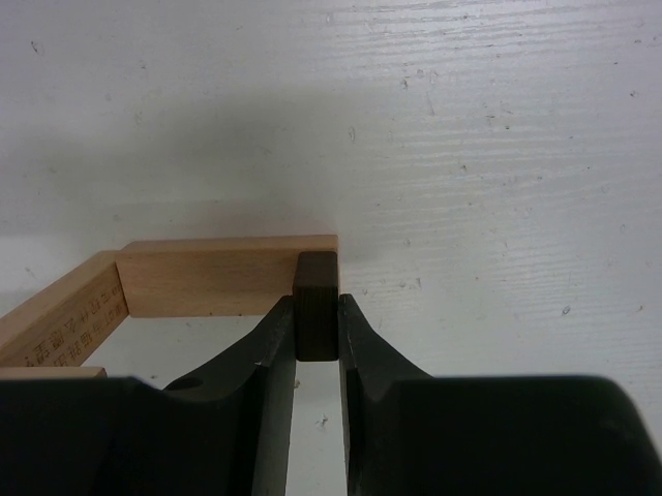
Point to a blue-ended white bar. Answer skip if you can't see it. skip
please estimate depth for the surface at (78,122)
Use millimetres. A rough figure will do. Along the camera's viewing axis, the surface at (78,122) is 155 mm out.
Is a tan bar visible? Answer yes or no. yes
